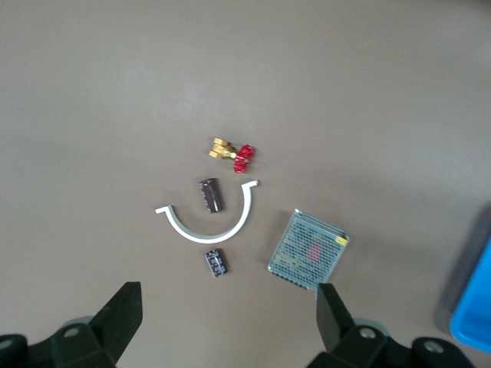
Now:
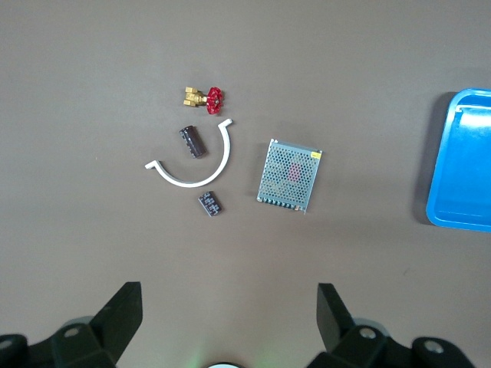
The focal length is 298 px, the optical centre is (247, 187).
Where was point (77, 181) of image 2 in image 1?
[81, 207]
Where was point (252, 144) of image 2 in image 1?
[274, 210]
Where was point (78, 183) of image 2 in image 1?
[82, 210]
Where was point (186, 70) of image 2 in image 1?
[220, 118]
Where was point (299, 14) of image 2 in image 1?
[354, 84]
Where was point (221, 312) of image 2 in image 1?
out of view
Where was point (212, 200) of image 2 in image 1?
[219, 260]
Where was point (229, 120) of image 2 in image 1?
[255, 182]
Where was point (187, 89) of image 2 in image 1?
[216, 140]
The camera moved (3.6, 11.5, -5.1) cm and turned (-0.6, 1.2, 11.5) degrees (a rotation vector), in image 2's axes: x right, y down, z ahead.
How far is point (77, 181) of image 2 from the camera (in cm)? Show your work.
Match in image 1: (81, 207)
Lens distortion: small
With the camera's turn undone = (81, 207) rotated by (0.6, -1.2, -11.5) degrees = (80, 238)
Parallax in y = 238 − 181 = 57 px
Pixels from centre = 238 − 187 = 51 px
Depth = (focal length × move down − pixels from centre × move ahead) ÷ parallax = (298 × 11.5 − 51 × (-5.1)) ÷ 57 = (3427 − (-260.1)) ÷ 57 = 3687.1 ÷ 57 = 64.7 cm
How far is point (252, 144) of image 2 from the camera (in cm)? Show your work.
Match in image 1: (274, 210)
Lens distortion: small
With the camera's turn undone = (274, 210) rotated by (0.6, -1.2, -11.5) degrees = (271, 202)
Parallax in y = 202 − 144 = 58 px
Pixels from centre = 202 − 187 = 15 px
Depth = (focal length × move down − pixels from centre × move ahead) ÷ parallax = (298 × 11.5 − 15 × (-5.1)) ÷ 58 = (3427 − (-76.5)) ÷ 58 = 3503.5 ÷ 58 = 60.4 cm
